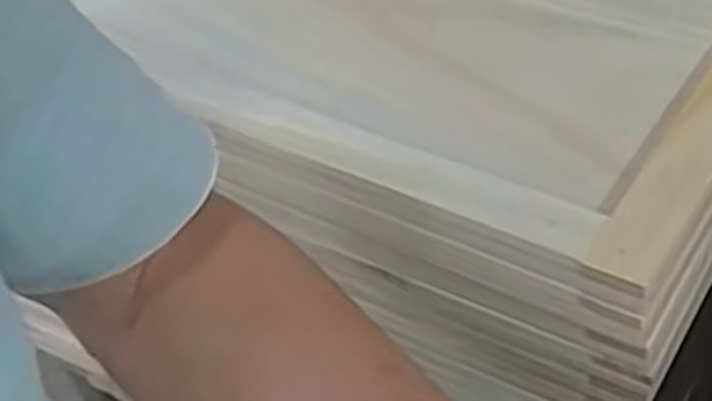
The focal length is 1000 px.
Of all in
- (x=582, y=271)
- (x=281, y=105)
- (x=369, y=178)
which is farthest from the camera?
(x=281, y=105)

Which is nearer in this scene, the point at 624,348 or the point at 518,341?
the point at 624,348

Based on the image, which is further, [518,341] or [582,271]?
[518,341]

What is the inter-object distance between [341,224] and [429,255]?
4.7cm

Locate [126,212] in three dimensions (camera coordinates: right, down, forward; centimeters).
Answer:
(-7.1, 0.3, 33.3)

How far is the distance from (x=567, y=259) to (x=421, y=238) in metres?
0.071

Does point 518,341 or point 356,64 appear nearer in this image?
point 518,341

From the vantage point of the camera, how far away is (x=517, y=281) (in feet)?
1.308

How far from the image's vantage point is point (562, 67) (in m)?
0.464

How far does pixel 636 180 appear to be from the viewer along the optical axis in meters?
0.397

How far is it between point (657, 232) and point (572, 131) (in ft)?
0.253

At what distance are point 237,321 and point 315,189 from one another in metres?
0.109

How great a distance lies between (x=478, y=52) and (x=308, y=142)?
10.1 cm

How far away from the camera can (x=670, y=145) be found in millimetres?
409

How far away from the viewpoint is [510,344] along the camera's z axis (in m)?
0.435

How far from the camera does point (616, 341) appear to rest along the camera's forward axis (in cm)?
38.5

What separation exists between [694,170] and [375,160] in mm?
132

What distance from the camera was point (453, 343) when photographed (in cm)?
46.0

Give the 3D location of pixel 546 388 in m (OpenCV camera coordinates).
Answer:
(0.084, 0.082, 0.440)

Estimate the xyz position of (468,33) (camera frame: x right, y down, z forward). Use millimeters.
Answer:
(56, -84, 495)

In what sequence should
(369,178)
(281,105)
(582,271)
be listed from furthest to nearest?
(281,105) > (369,178) > (582,271)

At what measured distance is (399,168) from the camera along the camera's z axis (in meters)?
0.419

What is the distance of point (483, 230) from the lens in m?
0.393
